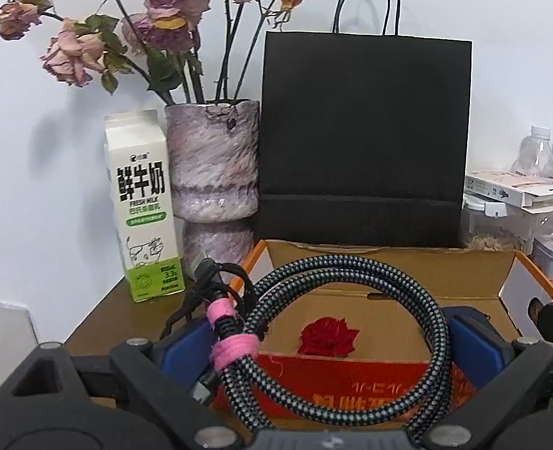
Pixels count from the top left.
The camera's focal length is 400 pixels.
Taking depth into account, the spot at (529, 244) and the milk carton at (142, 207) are 20.7 inches apart.
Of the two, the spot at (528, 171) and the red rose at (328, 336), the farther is the spot at (528, 171).
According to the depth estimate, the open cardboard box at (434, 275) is 18.1 inches from the camera.
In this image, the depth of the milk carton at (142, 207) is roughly 18.1 inches.
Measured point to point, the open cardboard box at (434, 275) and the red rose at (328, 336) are 7.1 inches apart.
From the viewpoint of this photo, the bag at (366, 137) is 17.8 inches away.
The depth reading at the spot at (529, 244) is 19.5 inches.
